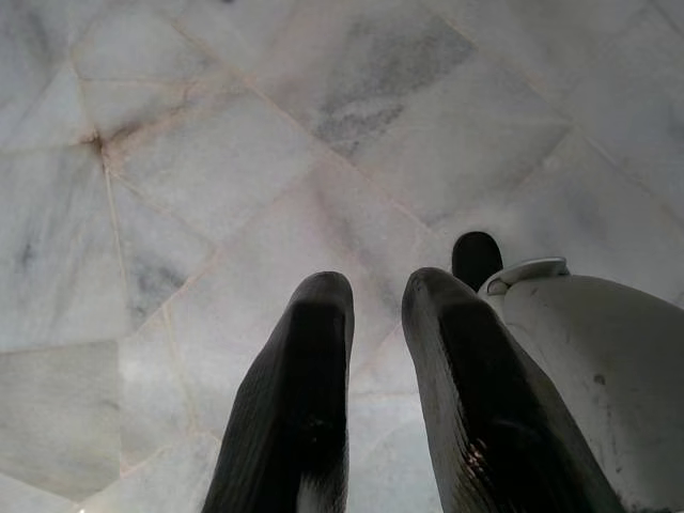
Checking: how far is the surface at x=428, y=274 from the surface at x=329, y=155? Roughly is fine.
around 59cm
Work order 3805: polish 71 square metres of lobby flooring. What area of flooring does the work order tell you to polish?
71 square metres
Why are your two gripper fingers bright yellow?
They aren't yellow; they're dark grey or black.
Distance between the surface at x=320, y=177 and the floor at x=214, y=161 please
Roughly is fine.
around 17cm
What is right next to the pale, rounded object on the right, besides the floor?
My right gripper finger and a black rounded tip
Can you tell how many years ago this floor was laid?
No, I can't tell the floor's age from the photo.
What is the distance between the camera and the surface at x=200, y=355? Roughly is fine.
around 70cm
